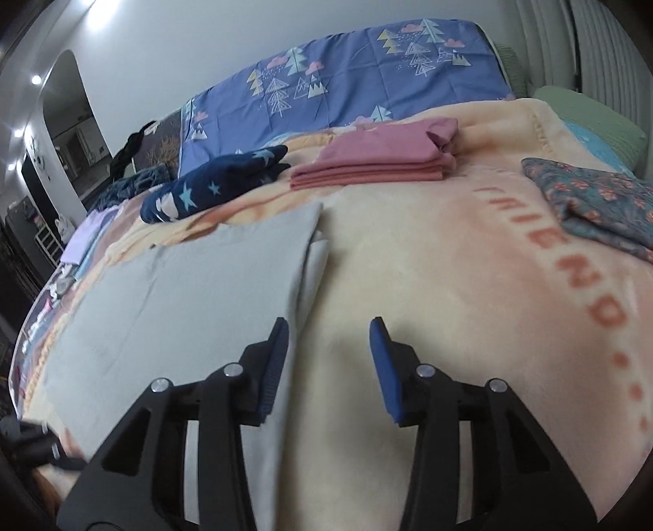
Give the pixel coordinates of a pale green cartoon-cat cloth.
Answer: No pale green cartoon-cat cloth visible.
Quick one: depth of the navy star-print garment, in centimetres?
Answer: 38.6
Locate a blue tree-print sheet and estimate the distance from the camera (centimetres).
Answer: 347,81, 80.0 cm
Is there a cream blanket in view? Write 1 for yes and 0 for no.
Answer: 1
